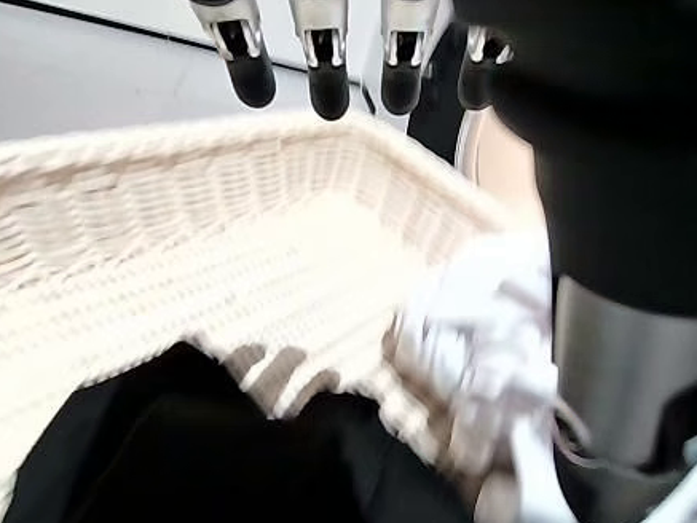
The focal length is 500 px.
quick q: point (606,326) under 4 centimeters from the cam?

No.

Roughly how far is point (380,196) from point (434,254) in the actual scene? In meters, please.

0.063 meters.

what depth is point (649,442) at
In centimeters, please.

8.4 centimeters.

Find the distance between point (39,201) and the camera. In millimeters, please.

249 millimeters.

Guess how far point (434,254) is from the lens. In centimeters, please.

37.4 centimeters.

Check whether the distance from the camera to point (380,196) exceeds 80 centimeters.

No.

